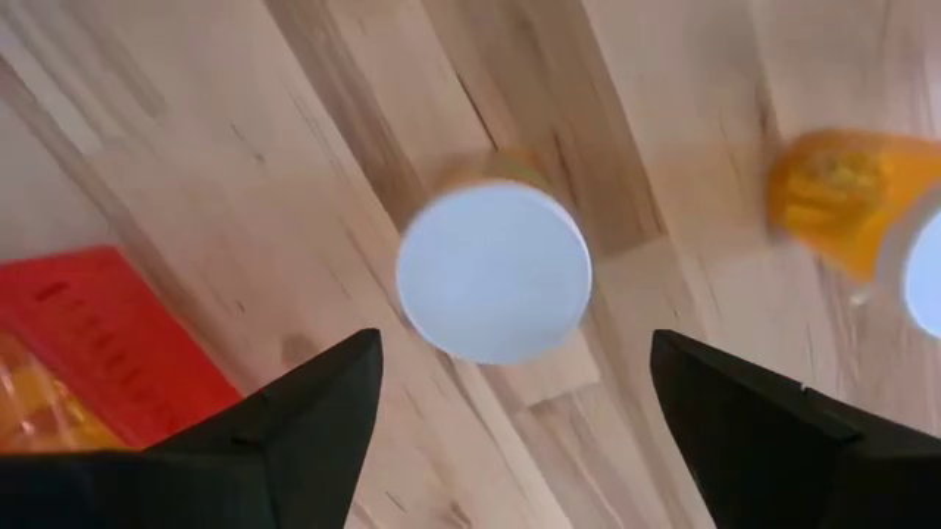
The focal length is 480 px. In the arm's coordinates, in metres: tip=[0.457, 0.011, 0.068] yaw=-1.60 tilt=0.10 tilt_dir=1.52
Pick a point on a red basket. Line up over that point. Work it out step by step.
Red basket: pixel (83, 310)
Spot straight below the gripper: (522, 336)
Gap right in the image ~ -0.142 m
Gap up in the image ~ -0.012 m, ignoring height (the point only appears above the landing spot because of the viewpoint)
Image right, in the arm's axes = (cos(yaw), sin(yaw)) = (cos(-1.60), sin(-1.60)) = (-0.029, -1.000)
Image up, in the arm's axes = (-sin(yaw), cos(yaw)) = (1.000, -0.029)
Move = gap right * image right + gap up * image up = -0.142 * (-0.029, -1.000) + (-0.012) * (1.000, -0.029) = (-0.008, 0.142) m
Target = tip + move = (0.457, 0.011) + (-0.008, 0.142) = (0.449, 0.153) m
Distance to move = sqrt((-0.008)**2 + 0.142**2) = 0.142 m
Lined up before the move (within 0.02 m)? 0.142 >= 0.02, so no
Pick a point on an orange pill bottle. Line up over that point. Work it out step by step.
Orange pill bottle: pixel (854, 185)
Spot straight below the gripper: (522, 336)
Gap right in the image ~ 0.093 m
Gap up in the image ~ 0.030 m
Image right, in the arm's axes = (cos(yaw), sin(yaw)) = (cos(-1.60), sin(-1.60)) = (-0.029, -1.000)
Image up, in the arm's axes = (-sin(yaw), cos(yaw)) = (1.000, -0.029)
Move = gap right * image right + gap up * image up = 0.093 * (-0.029, -1.000) + 0.030 * (1.000, -0.029) = (0.027, -0.094) m
Target = tip + move = (0.457, 0.011) + (0.027, -0.094) = (0.484, -0.083) m
Distance to move = sqrt(0.027**2 + (-0.094)**2) = 0.098 m
Lined up before the move (within 0.02 m)? 0.098 >= 0.02, so no
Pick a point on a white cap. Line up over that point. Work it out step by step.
White cap: pixel (494, 262)
Spot straight below the gripper: (522, 336)
Gap right in the image ~ -0.008 m
Gap up in the image ~ 0.019 m
Image right, in the arm's axes = (cos(yaw), sin(yaw)) = (cos(-1.60), sin(-1.60)) = (-0.029, -1.000)
Image up, in the arm's axes = (-sin(yaw), cos(yaw)) = (1.000, -0.029)
Move = gap right * image right + gap up * image up = -0.008 * (-0.029, -1.000) + 0.019 * (1.000, -0.029) = (0.019, 0.007) m
Target = tip + move = (0.457, 0.011) + (0.019, 0.007) = (0.476, 0.018) m
Distance to move = sqrt(0.019**2 + 0.007**2) = 0.02025 m
Lined up before the move (within 0.02 m)? 0.02025 >= 0.02, so no
